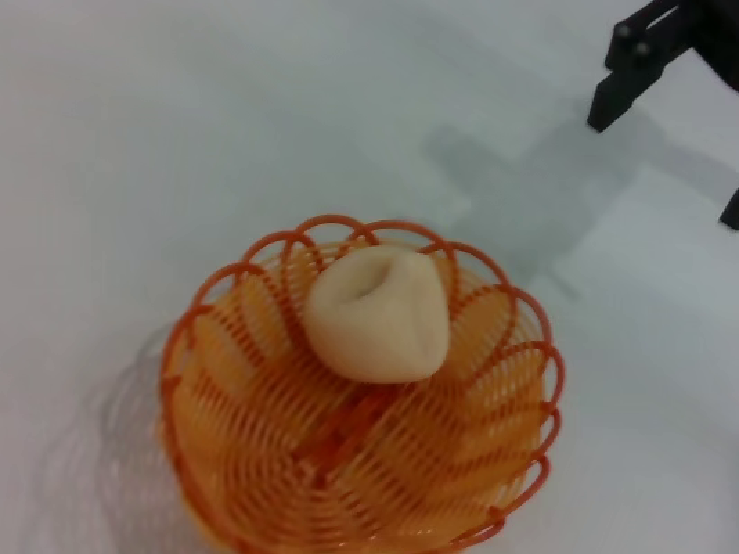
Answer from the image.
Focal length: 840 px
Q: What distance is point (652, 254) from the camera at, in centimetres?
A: ~51.0 centimetres
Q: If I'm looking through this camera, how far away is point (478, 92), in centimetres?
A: ~56.1 centimetres
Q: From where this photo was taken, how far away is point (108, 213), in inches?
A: ~14.3 inches
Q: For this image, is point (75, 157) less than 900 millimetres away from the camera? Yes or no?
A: yes
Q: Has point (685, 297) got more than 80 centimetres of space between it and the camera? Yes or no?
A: no
